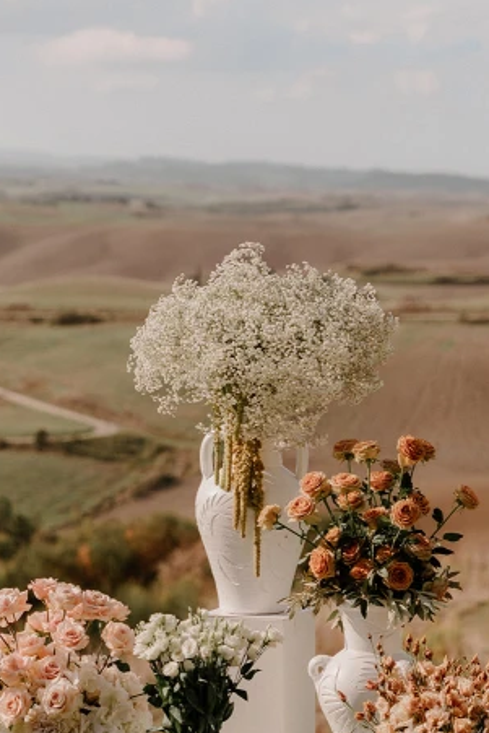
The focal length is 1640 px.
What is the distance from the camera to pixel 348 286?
5.79 m

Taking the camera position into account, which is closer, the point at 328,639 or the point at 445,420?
the point at 328,639

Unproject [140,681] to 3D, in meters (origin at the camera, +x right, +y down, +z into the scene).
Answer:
(-0.35, 1.06, 5.55)

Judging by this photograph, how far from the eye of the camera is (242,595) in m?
5.78

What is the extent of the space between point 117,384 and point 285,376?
35.4ft

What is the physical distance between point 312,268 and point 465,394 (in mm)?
9663

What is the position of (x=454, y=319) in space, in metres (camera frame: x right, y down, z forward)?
(2.06, -0.46, 16.19)

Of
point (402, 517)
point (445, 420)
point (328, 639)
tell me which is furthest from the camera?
point (445, 420)

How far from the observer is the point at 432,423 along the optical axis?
49.3 ft

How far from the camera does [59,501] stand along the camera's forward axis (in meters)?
15.6

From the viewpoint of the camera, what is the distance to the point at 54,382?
1640 centimetres

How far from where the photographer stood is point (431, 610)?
17.2 ft

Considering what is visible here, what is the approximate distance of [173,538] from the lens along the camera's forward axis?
15176 mm

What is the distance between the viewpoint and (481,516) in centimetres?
1431

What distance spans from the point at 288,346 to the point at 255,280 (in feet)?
0.91

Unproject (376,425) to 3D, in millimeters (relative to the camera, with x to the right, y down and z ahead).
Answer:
(1193, 530, 14923)

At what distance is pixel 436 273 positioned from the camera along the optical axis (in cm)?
1663

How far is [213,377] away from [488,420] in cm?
970

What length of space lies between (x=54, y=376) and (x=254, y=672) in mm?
11375

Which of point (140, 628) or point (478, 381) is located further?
point (478, 381)

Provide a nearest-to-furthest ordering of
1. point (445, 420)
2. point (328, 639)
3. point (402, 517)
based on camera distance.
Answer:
point (402, 517) < point (328, 639) < point (445, 420)

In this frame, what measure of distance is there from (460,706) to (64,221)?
1342cm

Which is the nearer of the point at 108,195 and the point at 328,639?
the point at 328,639
